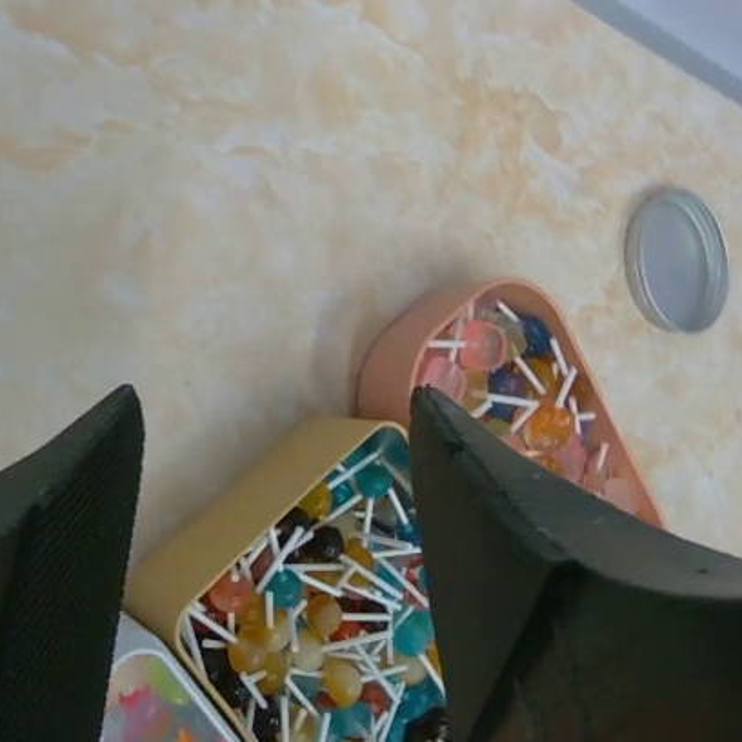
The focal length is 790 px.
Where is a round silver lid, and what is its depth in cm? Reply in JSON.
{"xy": [679, 259], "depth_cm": 47.0}
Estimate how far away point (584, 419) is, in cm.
36.3
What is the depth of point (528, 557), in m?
0.078
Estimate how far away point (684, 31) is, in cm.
48.9
